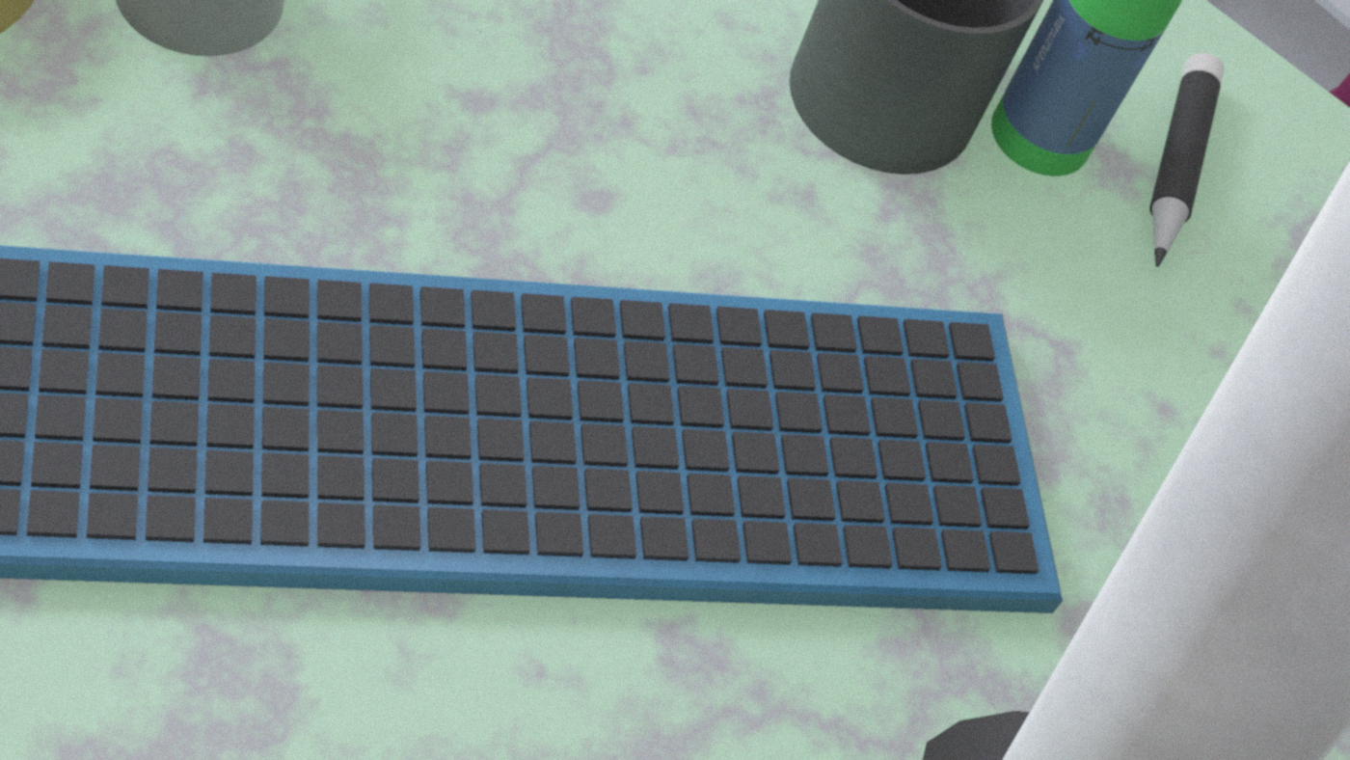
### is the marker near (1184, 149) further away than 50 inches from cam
no

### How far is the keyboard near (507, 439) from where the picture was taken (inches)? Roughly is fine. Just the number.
31

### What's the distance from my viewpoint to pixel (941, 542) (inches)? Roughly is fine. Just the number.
32

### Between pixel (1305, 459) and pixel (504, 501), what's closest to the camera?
pixel (1305, 459)

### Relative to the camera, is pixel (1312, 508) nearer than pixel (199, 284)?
yes

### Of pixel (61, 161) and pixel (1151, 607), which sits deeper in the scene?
pixel (61, 161)

